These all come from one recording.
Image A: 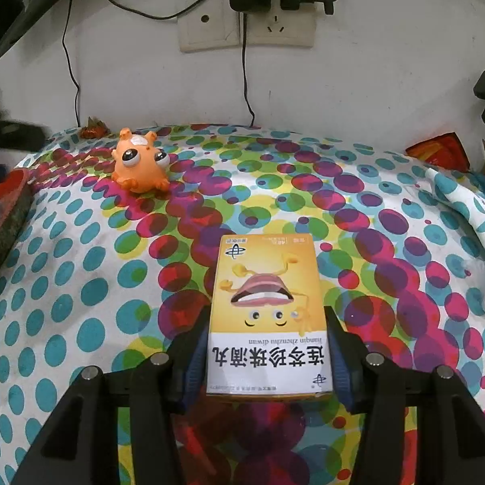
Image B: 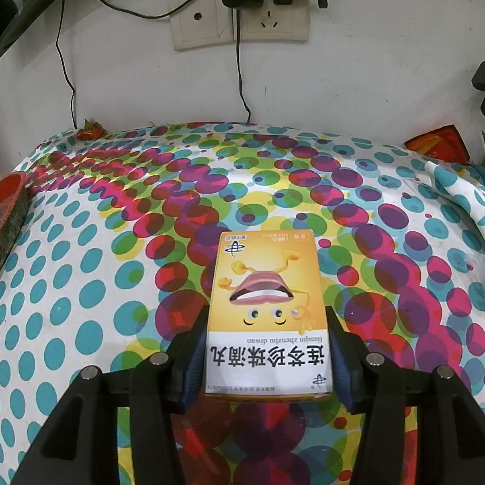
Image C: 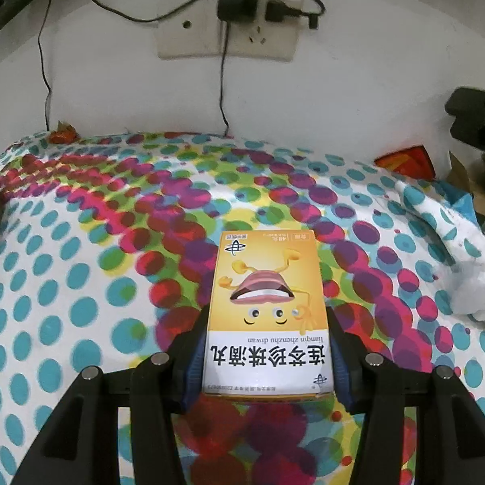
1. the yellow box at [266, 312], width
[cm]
5.0 cm
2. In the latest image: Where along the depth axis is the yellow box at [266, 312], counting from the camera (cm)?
10.2 cm
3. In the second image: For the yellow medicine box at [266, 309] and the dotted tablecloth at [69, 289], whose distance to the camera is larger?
the dotted tablecloth
